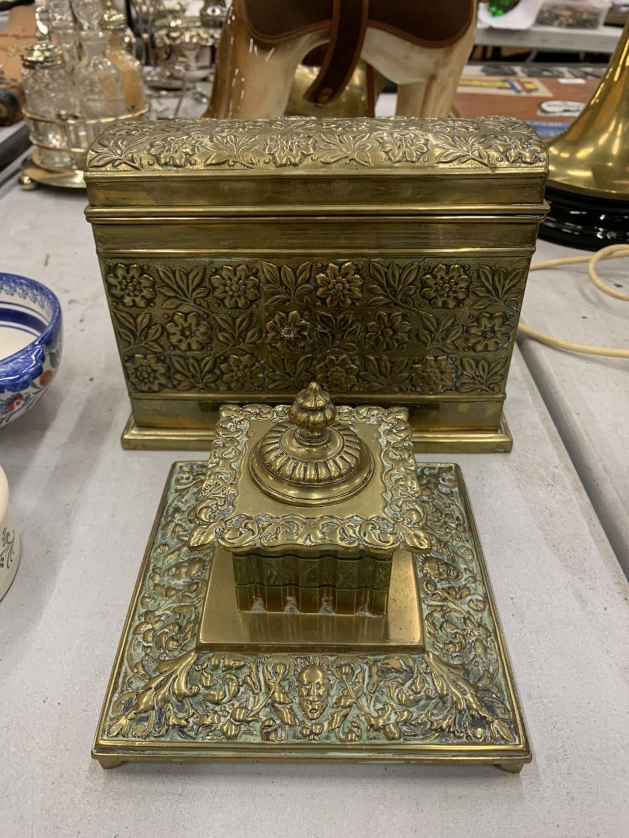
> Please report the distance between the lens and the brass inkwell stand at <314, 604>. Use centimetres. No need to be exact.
Approximately 47 cm.
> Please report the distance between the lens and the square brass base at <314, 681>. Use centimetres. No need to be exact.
Approximately 45 cm.
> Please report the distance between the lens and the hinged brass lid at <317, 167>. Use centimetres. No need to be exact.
Approximately 50 cm.
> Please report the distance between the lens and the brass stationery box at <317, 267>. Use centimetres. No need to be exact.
Approximately 53 cm.
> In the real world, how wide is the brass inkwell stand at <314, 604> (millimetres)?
It's about 172 mm across.
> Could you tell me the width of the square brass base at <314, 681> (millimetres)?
180 mm wide.
